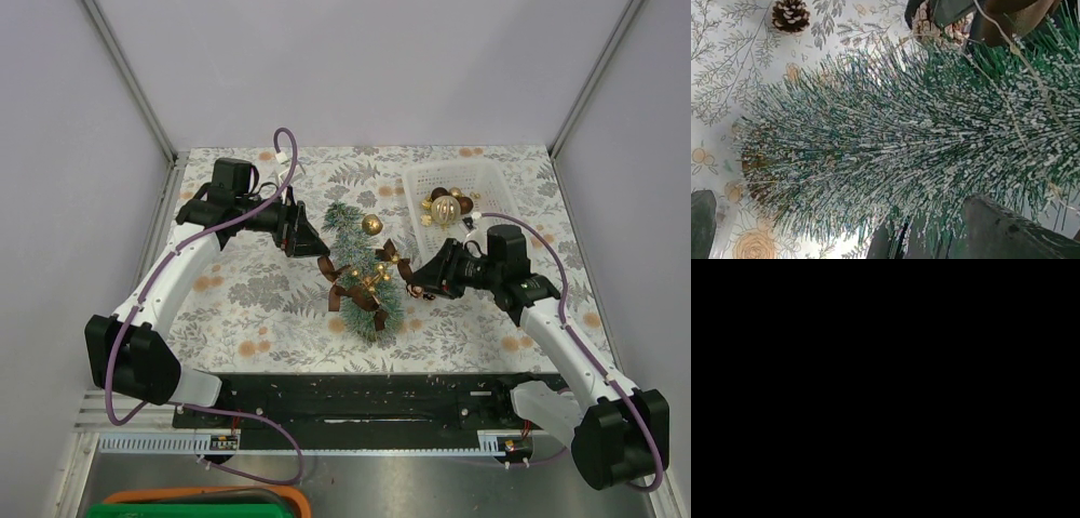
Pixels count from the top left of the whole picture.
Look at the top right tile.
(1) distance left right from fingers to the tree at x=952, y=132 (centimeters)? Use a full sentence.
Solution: Taken left-right from the claw, the tree at x=952, y=132 is located 5.0 cm right.
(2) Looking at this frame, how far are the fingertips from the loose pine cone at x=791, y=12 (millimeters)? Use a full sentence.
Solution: Distance from the claw tips to the loose pine cone at x=791, y=12 is estimated at 317 mm.
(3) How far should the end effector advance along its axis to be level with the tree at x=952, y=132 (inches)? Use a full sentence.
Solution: Projected onto the approach axis, the distance from the fingertips to the tree at x=952, y=132 comes to 1.8 in.
